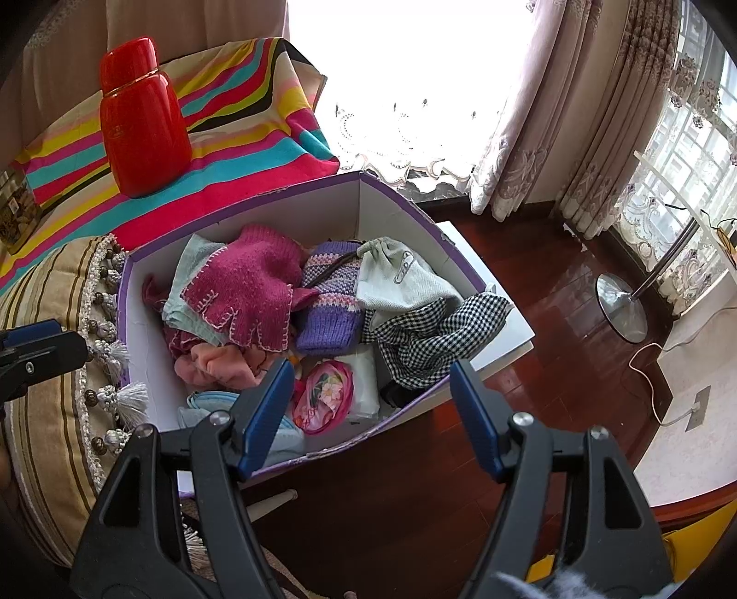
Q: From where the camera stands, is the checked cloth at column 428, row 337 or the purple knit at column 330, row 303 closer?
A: The checked cloth is in front.
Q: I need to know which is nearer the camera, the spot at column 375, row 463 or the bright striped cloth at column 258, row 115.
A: The bright striped cloth at column 258, row 115 is nearer.
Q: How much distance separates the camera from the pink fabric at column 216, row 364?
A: 22.3 centimetres.
